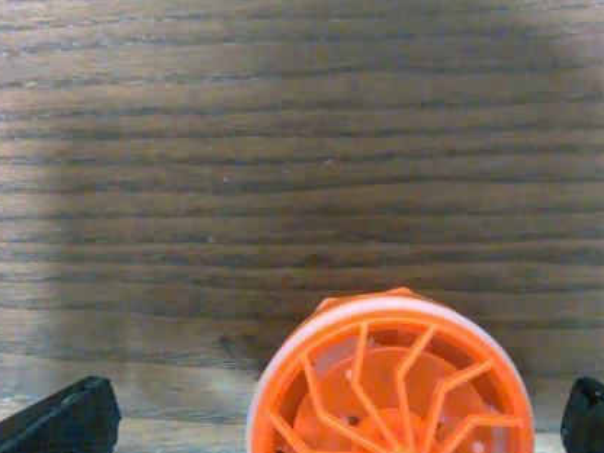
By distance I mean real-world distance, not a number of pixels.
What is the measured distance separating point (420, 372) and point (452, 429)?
11mm

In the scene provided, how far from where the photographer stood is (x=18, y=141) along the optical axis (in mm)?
109

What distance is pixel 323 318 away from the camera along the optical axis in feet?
0.28

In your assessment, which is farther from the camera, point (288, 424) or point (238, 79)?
point (238, 79)

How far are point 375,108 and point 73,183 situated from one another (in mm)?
69

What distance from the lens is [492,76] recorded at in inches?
4.02

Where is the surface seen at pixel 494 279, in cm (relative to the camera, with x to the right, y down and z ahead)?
(4.3, 1.2, 10.3)

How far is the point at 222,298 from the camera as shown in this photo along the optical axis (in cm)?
10.7

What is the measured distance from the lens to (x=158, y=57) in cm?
10.7

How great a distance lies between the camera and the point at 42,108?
0.356ft

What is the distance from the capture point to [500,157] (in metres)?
0.10

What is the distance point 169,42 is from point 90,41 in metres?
0.02

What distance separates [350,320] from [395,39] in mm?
62

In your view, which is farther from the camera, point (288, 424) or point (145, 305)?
point (145, 305)

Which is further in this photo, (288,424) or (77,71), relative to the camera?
(77,71)

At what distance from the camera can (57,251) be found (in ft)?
0.36

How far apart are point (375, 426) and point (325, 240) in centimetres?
4.1

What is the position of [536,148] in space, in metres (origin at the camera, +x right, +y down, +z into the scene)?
(0.052, -0.017, 0.102)

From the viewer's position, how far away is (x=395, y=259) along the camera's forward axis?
4.11 inches

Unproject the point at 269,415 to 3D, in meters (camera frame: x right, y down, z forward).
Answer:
(-0.006, 0.034, 0.083)

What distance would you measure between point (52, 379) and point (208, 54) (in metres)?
0.08
